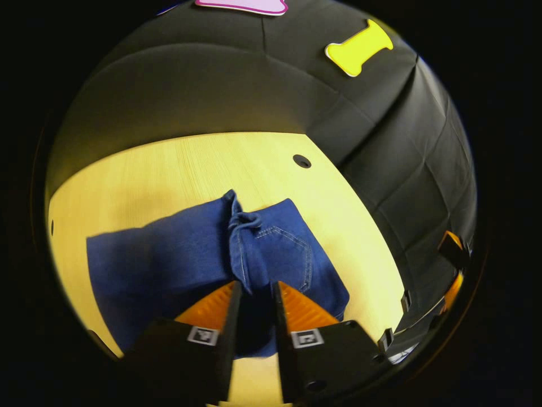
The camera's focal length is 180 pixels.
The estimated depth of the point at (118, 183) from the camera is 162mm.
Taking depth into account, the point at (174, 246) and the point at (151, 314) are 77mm apart.
In terms of distance to the camera, between the point at (157, 244) and the point at (151, 314) the larger belongs to the point at (157, 244).
Comparing the point at (139, 312) and the point at (134, 249), the smaller distance from the camera belongs to the point at (139, 312).
The distance from the camera to the point at (174, 246) is 142mm.
The scene depth at the point at (130, 299) is 97mm.
The Euclidean distance from the point at (130, 299) to the point at (157, 244) measures 67mm.
